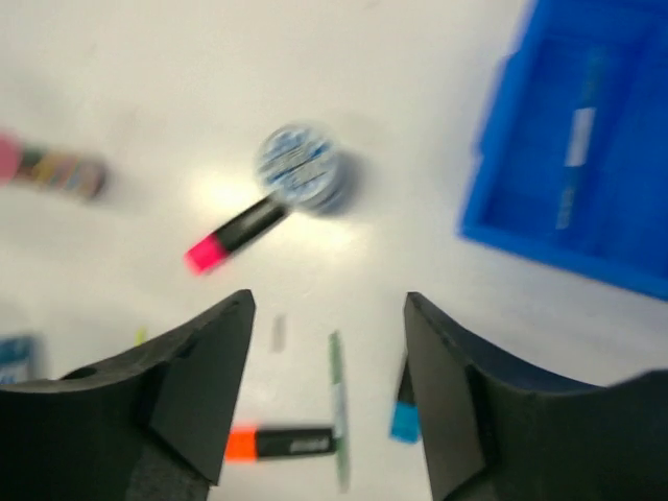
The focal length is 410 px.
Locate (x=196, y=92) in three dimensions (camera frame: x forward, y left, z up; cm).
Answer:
(40.2, 14.5, 15.3)

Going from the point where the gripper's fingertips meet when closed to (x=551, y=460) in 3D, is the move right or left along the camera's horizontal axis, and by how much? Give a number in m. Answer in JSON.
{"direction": "right", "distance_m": 0.032}

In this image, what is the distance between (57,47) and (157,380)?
1.652 ft

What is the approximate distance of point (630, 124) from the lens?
0.337 metres

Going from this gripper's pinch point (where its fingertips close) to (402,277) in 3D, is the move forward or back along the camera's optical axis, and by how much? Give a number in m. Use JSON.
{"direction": "forward", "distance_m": 0.218}

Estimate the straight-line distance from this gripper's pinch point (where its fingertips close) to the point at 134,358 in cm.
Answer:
7.5

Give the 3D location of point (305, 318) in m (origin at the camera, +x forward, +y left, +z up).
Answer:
(0.381, 0.035, -0.066)

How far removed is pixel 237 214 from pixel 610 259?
1.087 ft

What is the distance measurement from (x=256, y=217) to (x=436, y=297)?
7.01 inches

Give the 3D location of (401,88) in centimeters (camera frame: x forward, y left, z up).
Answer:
(37.1, -5.3, 14.5)

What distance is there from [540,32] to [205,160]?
30.2 cm

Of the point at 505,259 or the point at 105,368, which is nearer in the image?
the point at 105,368

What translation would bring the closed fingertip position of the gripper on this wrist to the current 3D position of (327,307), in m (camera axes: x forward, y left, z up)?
(0.228, 0.009, -0.036)

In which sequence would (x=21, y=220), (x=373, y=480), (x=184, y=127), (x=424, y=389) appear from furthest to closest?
(x=21, y=220) > (x=184, y=127) > (x=373, y=480) > (x=424, y=389)

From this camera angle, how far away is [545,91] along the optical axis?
0.349m

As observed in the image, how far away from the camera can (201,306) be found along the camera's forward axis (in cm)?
39.8

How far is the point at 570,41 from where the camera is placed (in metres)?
0.338

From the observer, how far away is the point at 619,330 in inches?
13.31

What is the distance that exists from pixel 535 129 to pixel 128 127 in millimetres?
390

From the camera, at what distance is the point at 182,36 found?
40.6 centimetres

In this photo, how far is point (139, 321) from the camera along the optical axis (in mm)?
408

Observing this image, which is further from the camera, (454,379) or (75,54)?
(75,54)

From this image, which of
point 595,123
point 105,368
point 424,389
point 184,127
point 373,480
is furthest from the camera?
point 184,127

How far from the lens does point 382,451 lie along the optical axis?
36.7 centimetres

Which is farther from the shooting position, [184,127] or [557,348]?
[184,127]

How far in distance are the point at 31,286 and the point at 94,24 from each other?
283 millimetres

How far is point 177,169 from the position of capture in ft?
1.325
